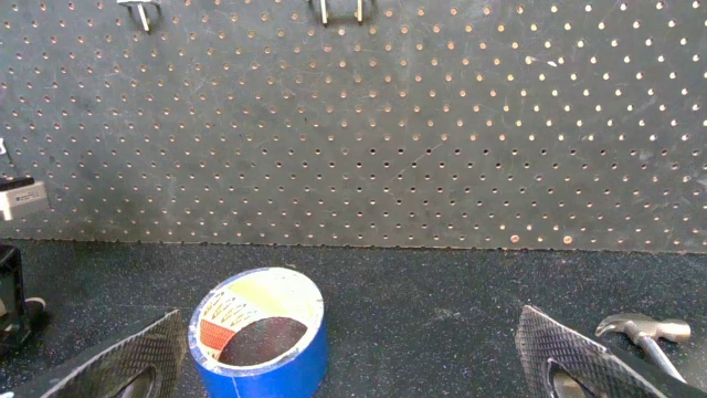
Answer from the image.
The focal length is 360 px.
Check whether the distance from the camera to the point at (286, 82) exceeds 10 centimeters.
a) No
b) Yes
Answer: b
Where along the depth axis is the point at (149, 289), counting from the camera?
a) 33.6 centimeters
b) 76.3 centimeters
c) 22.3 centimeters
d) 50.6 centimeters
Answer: a
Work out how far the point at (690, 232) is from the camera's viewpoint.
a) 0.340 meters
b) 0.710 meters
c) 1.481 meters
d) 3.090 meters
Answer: a
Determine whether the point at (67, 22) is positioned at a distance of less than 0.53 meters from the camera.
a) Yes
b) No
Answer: a
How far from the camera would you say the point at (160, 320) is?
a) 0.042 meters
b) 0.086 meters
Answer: b
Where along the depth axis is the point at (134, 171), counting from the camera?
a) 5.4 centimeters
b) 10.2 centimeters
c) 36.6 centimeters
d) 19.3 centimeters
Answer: c
